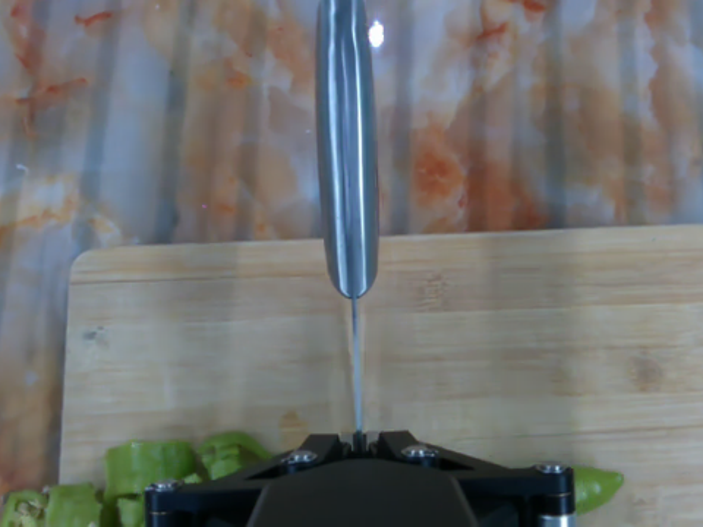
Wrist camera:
How far is the spot at (x=5, y=198) located from the bamboo cutting board seen at (x=595, y=337)?
(A) 474 mm
(B) 303 mm
Answer: B
What's the camera depth reading for the bamboo cutting board seen at (x=595, y=337)?
(A) 655 mm
(B) 308 mm
Answer: B
What's the distance from my viewpoint to the spot at (x=167, y=188)?
(A) 1185 mm
(B) 787 mm
(C) 347 mm
(D) 523 mm
Answer: C
When you look at this picture and think about how far things are from the camera, which would you say is nearer, the spot at (x=66, y=461) or the spot at (x=155, y=106)?
(A) the spot at (x=155, y=106)
(B) the spot at (x=66, y=461)
Answer: B
Check which of the spot at (x=369, y=331) and the spot at (x=668, y=37) is farther from the camera.
(A) the spot at (x=369, y=331)
(B) the spot at (x=668, y=37)
Answer: B
distance camera the spot at (x=97, y=166)
(A) 995 mm
(B) 703 mm
(C) 351 mm
(D) 497 mm
Answer: C
